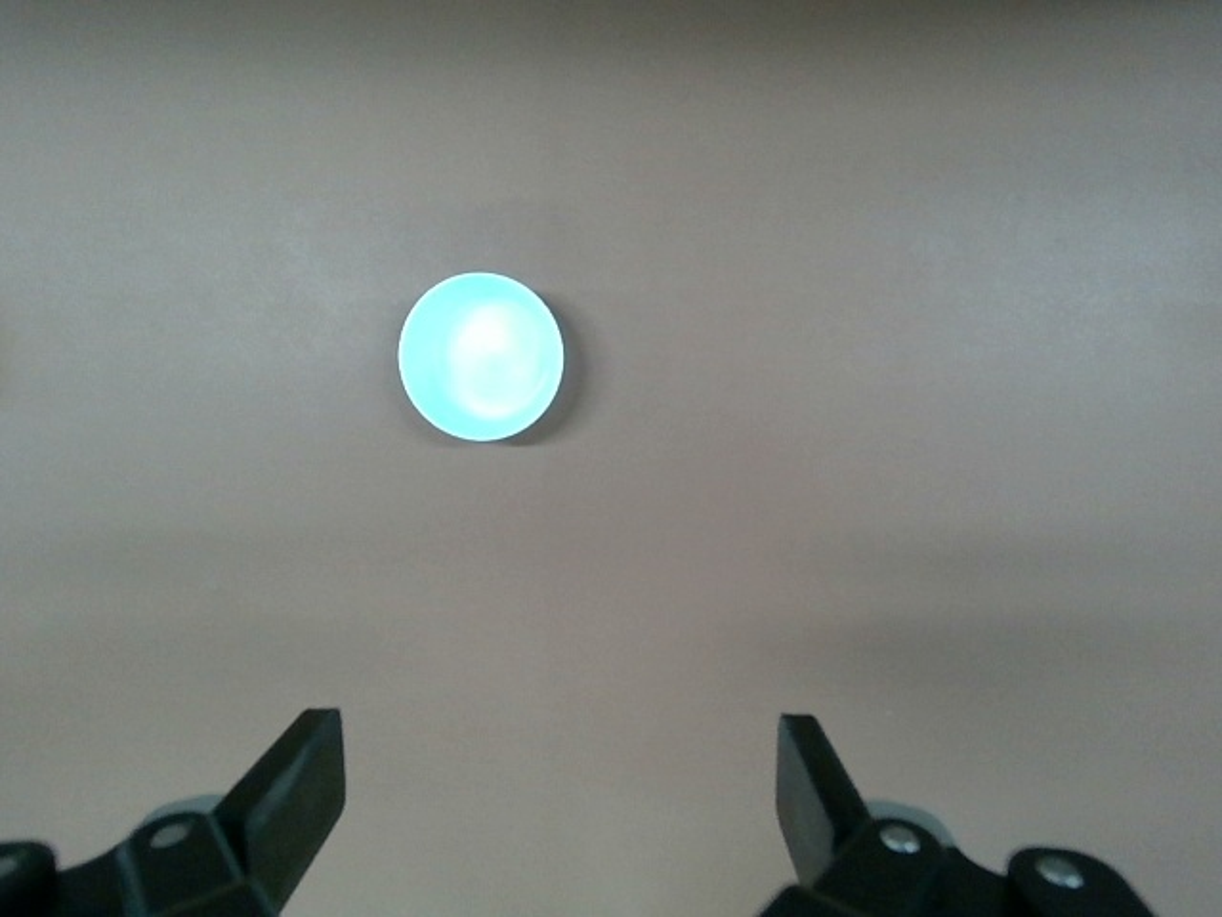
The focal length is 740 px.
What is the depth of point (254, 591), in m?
0.603
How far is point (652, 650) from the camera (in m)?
0.593
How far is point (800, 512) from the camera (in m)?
0.575
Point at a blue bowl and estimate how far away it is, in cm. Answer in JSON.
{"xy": [482, 356], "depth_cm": 56.3}
